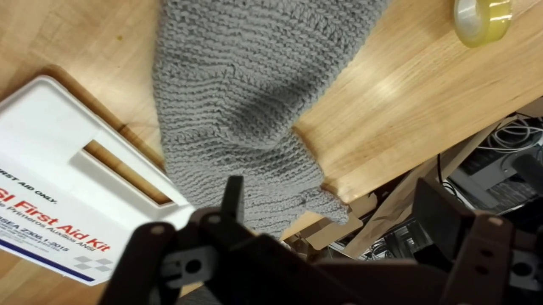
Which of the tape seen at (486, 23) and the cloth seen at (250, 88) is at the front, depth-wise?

The tape

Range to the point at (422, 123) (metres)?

About 0.304 m

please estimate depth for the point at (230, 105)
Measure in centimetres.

About 26.2 cm

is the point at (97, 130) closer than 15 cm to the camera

No

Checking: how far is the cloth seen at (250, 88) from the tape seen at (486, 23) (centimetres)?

About 16.6 cm

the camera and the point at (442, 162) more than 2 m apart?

No

